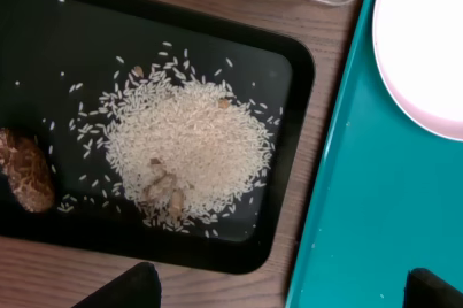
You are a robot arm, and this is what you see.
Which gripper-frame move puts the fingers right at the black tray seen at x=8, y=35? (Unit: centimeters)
20.5 cm to the left / 2.8 cm up / 21.4 cm forward

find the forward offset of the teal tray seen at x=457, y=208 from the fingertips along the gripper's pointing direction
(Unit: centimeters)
~22.1 cm

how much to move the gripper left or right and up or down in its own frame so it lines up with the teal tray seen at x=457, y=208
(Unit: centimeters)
16.4 cm to the right / 13.1 cm down

